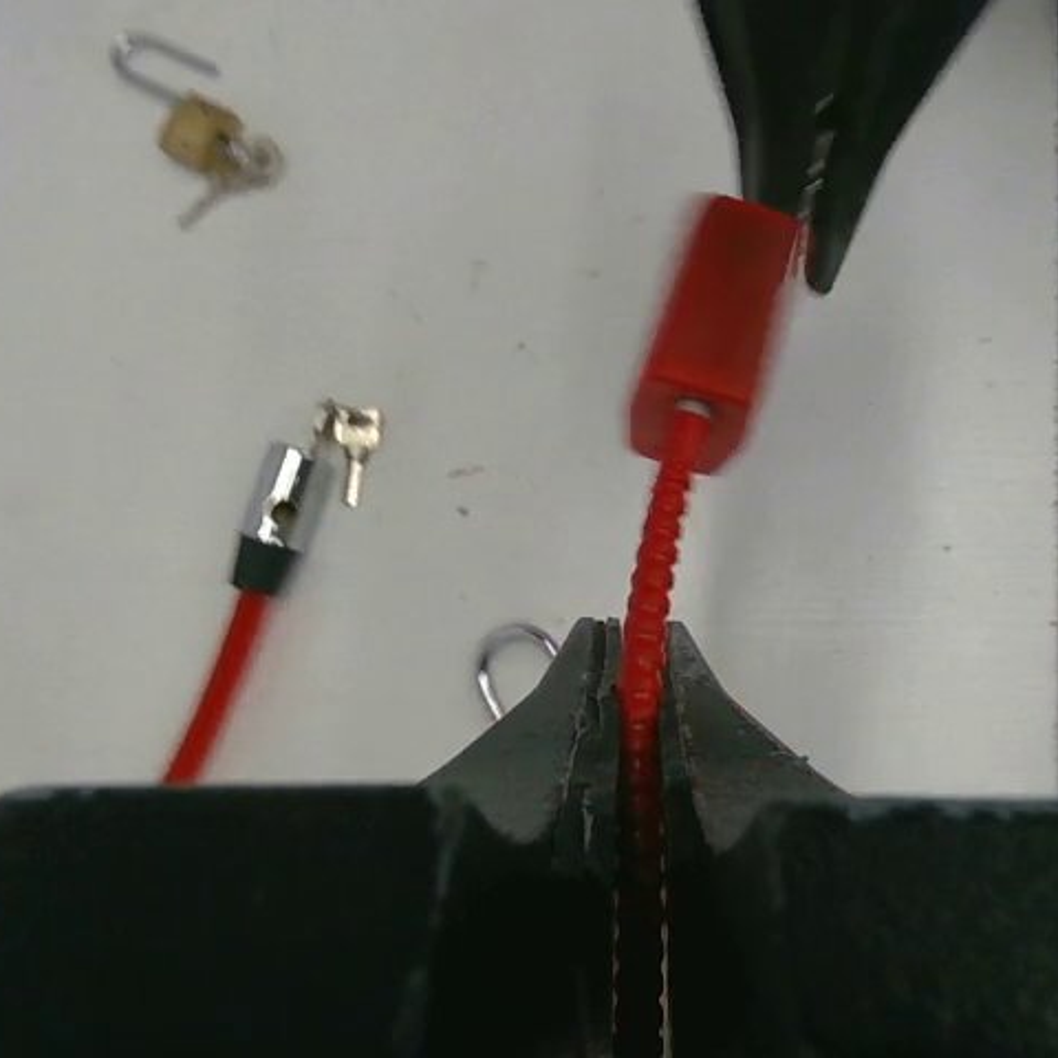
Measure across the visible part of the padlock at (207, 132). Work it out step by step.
True size ≈ 3.0 cm
Edge pixels: (189, 168), (220, 107)
Size in pixels = √((220 - 189)² + (168 - 107)²) = 68 px
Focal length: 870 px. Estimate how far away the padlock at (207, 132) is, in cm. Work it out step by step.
Depth = focal length · true size / size in pixels = 870 · 3.0 / 68 = 38.4 cm
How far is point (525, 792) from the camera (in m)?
0.077
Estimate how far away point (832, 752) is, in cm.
32.2
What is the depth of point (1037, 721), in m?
0.315
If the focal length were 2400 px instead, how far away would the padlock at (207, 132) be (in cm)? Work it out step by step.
Depth = focal length · true size / size in pixels = 2400 · 3.0 / 68 = 105.9 cm
